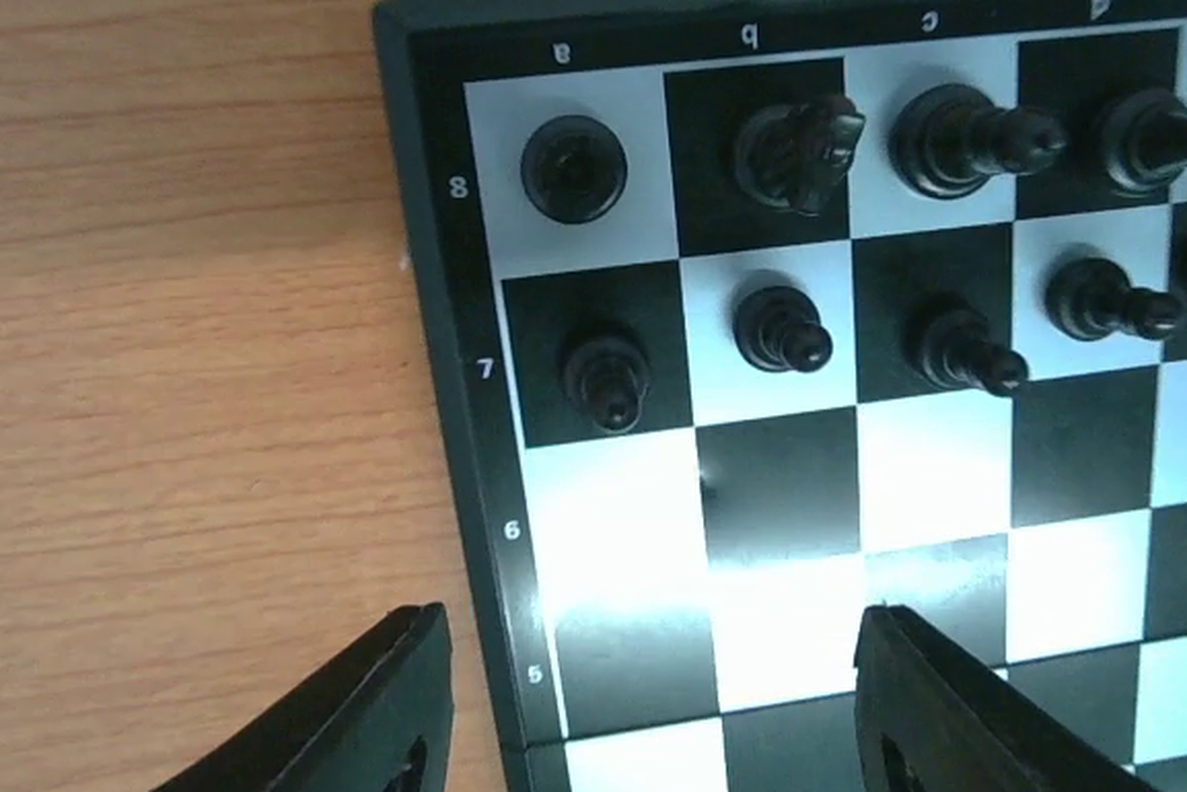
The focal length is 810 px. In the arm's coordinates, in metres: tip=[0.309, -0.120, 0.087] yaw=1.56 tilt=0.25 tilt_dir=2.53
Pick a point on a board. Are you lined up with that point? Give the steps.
Board: pixel (1103, 531)
Where the gripper would land: (613, 479)
Gap right in the image ≈ 0.102 m
Gap up in the image ≈ -0.016 m
Image right, in the arm's axes = (cos(yaw), sin(yaw)) = (cos(1.56), sin(1.56)) = (0.011, 1.000)
Image up, in the arm's axes = (-sin(yaw), cos(yaw)) = (-1.000, 0.011)
Move = gap right × image right + gap up × image up = 0.102 × (0.011, 1.000) + (-0.016) × (-1.000, 0.011) = (0.017, 0.102) m
New position = tip + move = (0.309, -0.120) + (0.017, 0.102) = (0.326, -0.018) m
Length of the move = √(0.017² + 0.102²) = 0.103 m
Lined up (within 0.02 m)? 0.103 ≥ 0.02, so no
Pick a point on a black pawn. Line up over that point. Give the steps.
Black pawn: pixel (778, 332)
Where the gripper would land: (613, 479)
Gap right in the image ≈ 0.027 m
Gap up in the image ≈ 0.030 m
Image right, in the arm's axes = (cos(yaw), sin(yaw)) = (cos(1.56), sin(1.56)) = (0.011, 1.000)
Image up, in the arm's axes = (-sin(yaw), cos(yaw)) = (-1.000, 0.011)
Move = gap right × image right + gap up × image up = 0.027 × (0.011, 1.000) + 0.030 × (-1.000, 0.011) = (-0.030, 0.027) m
New position = tip + move = (0.309, -0.120) + (-0.030, 0.027) = (0.279, -0.093) m
Length of the move = √((-0.030)² + 0.027²) = 0.040 m
Lined up before the move (within 0.02 m)? 0.040 ≥ 0.02, so no
